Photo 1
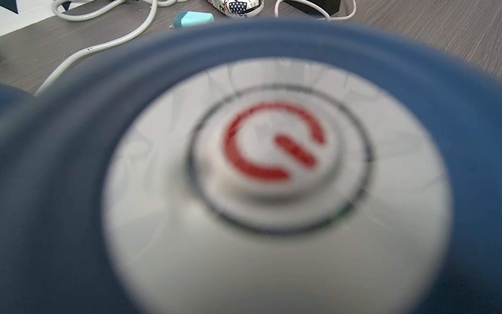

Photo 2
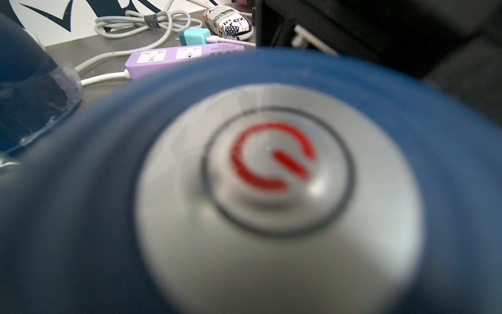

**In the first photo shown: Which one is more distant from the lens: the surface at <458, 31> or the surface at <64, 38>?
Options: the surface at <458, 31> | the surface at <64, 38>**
the surface at <64, 38>

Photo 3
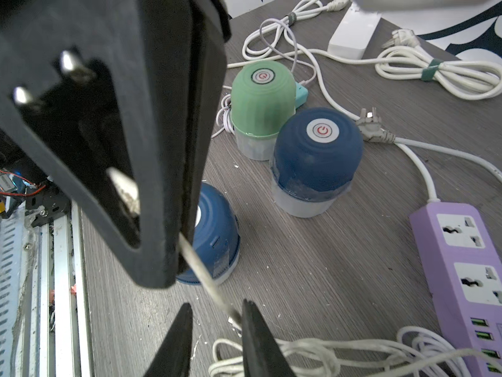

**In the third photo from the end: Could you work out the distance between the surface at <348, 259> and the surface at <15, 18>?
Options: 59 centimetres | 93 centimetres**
59 centimetres

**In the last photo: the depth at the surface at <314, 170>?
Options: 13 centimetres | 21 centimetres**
21 centimetres

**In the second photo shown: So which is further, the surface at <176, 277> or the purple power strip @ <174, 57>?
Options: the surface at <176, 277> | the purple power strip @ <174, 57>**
the purple power strip @ <174, 57>

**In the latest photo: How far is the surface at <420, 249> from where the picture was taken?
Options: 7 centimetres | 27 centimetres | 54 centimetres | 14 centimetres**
27 centimetres

